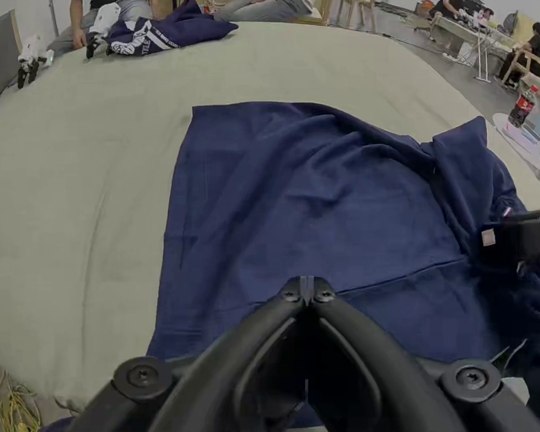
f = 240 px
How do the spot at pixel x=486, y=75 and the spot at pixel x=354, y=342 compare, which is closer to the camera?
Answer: Of the two, the spot at pixel x=486, y=75 and the spot at pixel x=354, y=342, the one nearest the camera is the spot at pixel x=354, y=342.
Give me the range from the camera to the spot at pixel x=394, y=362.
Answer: The camera is separated from the spot at pixel x=394, y=362 by 5.7 cm.
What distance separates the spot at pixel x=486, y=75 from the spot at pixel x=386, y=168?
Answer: The spot at pixel x=486, y=75 and the spot at pixel x=386, y=168 are 349.0 cm apart.
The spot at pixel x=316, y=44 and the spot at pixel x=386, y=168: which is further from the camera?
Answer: Comparing the spot at pixel x=386, y=168 and the spot at pixel x=316, y=44, the more distant object is the spot at pixel x=316, y=44.
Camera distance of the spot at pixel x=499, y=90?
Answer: In camera coordinates, the spot at pixel x=499, y=90 has a depth of 180.3 cm.
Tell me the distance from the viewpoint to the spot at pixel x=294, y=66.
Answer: The spot at pixel x=294, y=66 has a depth from the camera of 51.0 cm.
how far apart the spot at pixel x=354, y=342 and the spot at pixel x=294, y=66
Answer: As the crow flies, the spot at pixel x=354, y=342 to the spot at pixel x=294, y=66 is 60.1 cm.
